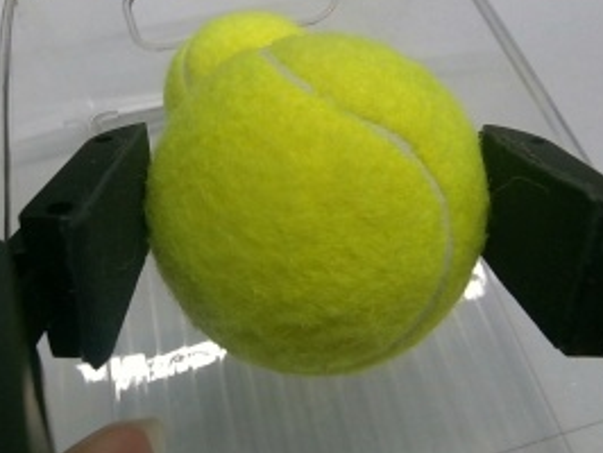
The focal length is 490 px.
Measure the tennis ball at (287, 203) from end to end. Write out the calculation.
Physical size ~ 6.7 cm
Edge pixels: (146, 203), (488, 203)
Size in the image = 488 - 146 = 342 px
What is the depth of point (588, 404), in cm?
17.0
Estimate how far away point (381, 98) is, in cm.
8.3
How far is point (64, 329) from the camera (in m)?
0.080
